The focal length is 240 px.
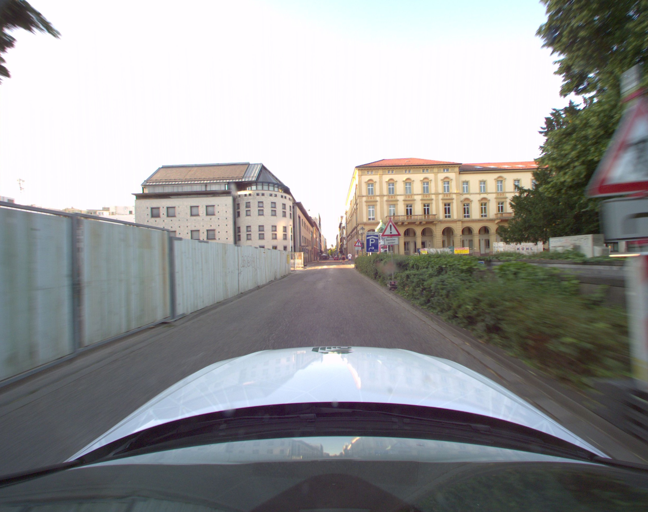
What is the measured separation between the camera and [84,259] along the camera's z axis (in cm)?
391

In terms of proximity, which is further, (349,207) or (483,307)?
(349,207)

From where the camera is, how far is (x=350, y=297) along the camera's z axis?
29.3 ft

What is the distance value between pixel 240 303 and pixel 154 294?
3457 millimetres

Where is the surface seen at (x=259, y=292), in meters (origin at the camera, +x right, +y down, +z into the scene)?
(-3.23, 1.73, 11.32)

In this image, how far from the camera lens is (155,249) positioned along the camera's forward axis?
545 cm

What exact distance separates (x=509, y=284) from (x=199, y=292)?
24.3 ft

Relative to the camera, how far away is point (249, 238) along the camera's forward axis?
122 ft

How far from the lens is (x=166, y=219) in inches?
1436

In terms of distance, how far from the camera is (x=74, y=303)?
3.71 meters

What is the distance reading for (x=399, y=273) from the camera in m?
10.3

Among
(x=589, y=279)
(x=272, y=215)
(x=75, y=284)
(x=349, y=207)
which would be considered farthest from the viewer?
(x=349, y=207)

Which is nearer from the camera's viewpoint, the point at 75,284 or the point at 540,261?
the point at 75,284

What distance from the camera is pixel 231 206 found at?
119 feet

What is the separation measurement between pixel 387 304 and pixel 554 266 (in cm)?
550

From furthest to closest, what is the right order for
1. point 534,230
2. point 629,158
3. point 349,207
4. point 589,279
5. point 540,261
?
point 349,207 > point 534,230 > point 540,261 > point 589,279 > point 629,158

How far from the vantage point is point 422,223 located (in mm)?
44084

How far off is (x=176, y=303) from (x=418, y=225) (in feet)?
145

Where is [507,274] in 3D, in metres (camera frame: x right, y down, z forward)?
(3.31, 0.36, 4.49)

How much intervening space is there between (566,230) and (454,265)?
64.3ft

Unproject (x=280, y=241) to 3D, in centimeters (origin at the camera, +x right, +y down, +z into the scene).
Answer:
(-757, -196, 3821)

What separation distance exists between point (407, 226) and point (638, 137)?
44.8 m

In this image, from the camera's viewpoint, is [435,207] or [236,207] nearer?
[236,207]
